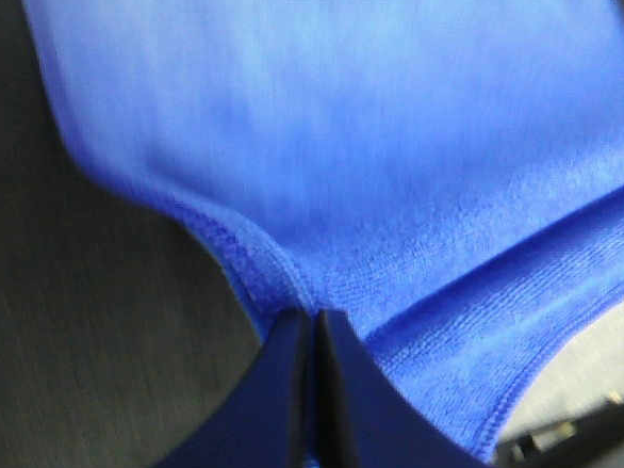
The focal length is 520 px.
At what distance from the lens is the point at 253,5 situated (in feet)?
0.621

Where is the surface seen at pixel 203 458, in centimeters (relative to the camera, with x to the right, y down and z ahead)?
(-1.3, 2.8, 6.6)

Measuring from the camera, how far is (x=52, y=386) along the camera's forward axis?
17.5 centimetres

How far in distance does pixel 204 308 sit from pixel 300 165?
67 millimetres

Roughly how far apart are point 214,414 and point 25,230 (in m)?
0.115

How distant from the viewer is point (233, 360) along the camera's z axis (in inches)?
8.32

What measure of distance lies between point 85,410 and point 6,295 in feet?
0.159

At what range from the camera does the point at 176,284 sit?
0.192 m

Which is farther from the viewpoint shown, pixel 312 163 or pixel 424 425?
pixel 312 163

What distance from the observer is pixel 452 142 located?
23.9 centimetres

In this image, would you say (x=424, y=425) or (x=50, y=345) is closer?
(x=424, y=425)

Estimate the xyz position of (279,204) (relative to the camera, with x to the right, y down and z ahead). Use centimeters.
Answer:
(-1.3, -1.2, 20.3)

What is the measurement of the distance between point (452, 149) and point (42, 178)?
6.55 inches

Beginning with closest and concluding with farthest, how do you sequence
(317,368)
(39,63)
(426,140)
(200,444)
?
(200,444) < (317,368) < (39,63) < (426,140)

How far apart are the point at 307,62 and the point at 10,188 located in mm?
114

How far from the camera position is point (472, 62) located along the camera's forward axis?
24.9 cm

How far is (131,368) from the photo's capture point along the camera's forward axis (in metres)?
0.189

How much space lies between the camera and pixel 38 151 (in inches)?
6.30

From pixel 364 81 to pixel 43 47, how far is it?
0.122 metres

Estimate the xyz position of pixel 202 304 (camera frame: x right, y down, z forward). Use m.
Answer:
(-0.041, 0.026, 0.200)

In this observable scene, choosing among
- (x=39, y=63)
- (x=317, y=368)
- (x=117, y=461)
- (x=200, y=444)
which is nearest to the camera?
(x=200, y=444)

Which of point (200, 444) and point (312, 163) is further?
point (312, 163)

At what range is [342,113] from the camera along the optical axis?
0.217 m
